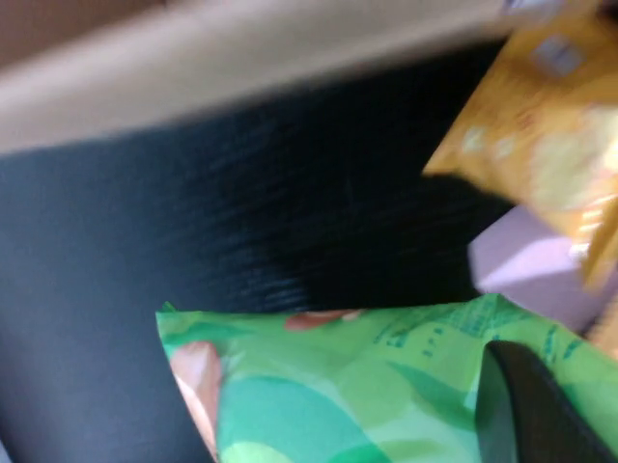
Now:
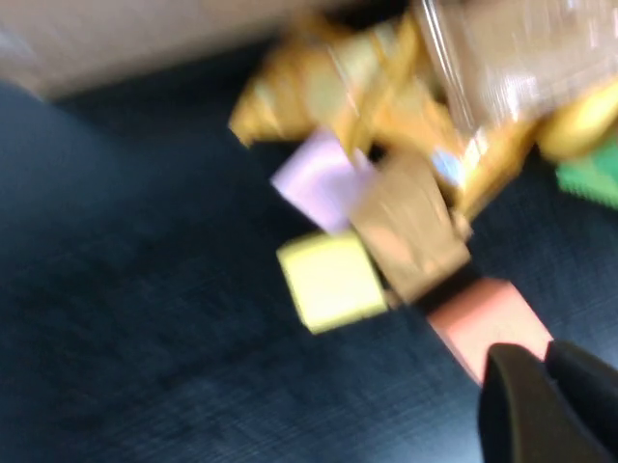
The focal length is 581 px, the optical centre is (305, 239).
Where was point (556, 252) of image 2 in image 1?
out of view
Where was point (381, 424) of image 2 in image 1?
out of view
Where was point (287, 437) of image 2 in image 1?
out of view
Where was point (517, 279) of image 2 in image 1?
out of view
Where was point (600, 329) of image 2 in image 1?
out of view
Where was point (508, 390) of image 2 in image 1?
on the gripper
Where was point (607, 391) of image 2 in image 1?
on the gripper
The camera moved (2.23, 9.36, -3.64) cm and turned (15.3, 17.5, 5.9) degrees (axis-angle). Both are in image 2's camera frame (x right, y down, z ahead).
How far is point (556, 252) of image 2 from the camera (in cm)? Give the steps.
Match in image 1: out of view, so can't triangulate
Estimated depth ≈ 27.7 cm
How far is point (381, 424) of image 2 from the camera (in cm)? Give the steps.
Match in image 1: out of view, so can't triangulate
Estimated depth ≈ 27.6 cm
